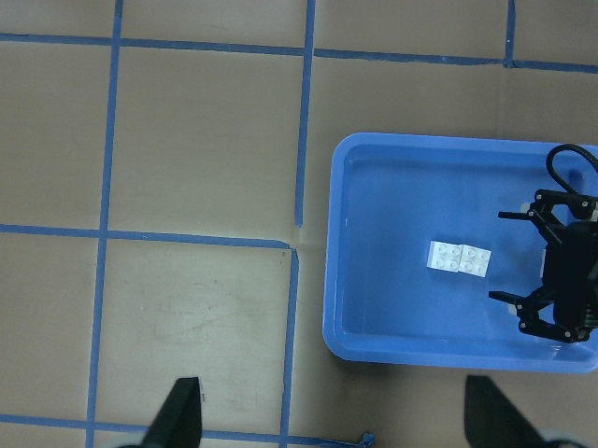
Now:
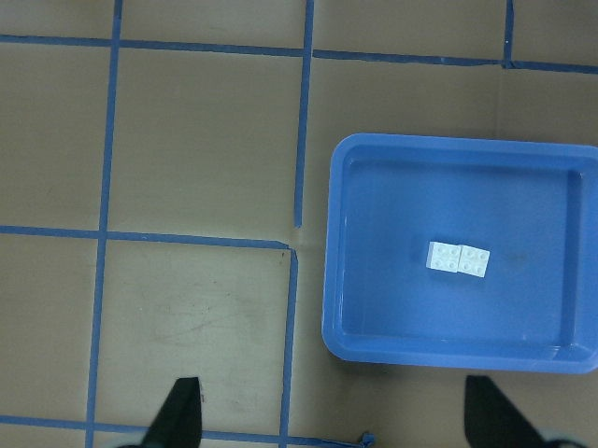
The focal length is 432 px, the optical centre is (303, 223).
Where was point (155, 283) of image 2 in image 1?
[156, 282]
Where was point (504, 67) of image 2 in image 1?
[505, 66]
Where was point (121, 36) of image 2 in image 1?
[122, 35]
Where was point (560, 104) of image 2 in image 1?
[561, 103]
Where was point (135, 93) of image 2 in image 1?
[136, 92]
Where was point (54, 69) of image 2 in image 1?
[55, 68]
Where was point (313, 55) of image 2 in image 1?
[314, 54]
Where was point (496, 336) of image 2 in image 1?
[497, 336]
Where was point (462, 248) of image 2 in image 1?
[463, 248]
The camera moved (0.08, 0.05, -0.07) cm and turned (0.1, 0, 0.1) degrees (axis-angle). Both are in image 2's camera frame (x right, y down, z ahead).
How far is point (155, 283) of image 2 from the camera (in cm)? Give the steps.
Match in image 1: (156, 282)
Lens distortion: small
Without the rotation = (156, 282) rotated by (-0.1, 0, -0.1) degrees = (156, 283)
Parallax in x = 156 - 155 = 1 px, too small to triangulate
Estimated depth ≈ 53.8 cm
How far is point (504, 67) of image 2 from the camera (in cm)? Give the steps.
Match in image 1: (505, 66)
Lens distortion: small
Without the rotation = (505, 66) rotated by (-0.1, 0, -0.1) degrees = (505, 67)
Parallax in x = 505 - 504 = 1 px, too small to triangulate
Estimated depth ≈ 53.3 cm
